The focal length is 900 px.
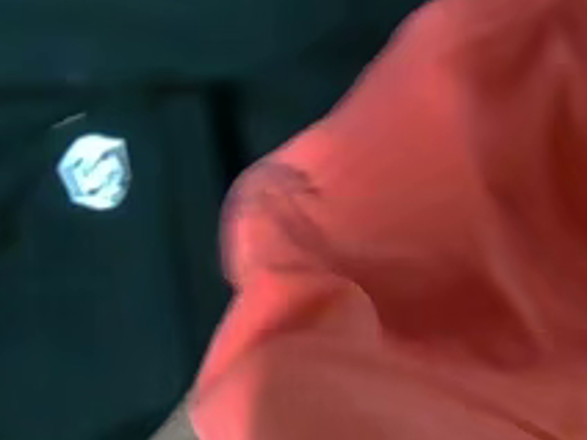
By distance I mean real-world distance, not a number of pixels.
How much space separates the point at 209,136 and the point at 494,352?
0.10 meters

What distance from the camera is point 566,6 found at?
0.29m

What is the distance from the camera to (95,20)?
28.8 centimetres

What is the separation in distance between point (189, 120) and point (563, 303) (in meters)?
0.12

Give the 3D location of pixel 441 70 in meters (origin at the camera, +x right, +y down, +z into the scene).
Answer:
(0.046, -0.046, 0.278)

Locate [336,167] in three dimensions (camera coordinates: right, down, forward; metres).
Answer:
(0.013, -0.015, 0.266)

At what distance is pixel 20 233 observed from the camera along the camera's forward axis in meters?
0.25

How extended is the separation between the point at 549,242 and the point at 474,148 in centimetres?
3.7

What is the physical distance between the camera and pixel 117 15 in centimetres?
28.9

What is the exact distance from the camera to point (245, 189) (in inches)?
10.40

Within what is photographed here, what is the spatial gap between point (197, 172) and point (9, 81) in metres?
0.07

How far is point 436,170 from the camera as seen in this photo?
26.6 centimetres

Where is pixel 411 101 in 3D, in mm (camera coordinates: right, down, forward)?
(36, -36, 275)

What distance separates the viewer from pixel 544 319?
10.06 inches

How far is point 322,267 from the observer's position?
0.25 meters

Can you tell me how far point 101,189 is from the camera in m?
0.25

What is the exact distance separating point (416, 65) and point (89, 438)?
0.469ft

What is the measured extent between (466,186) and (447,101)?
0.092 feet
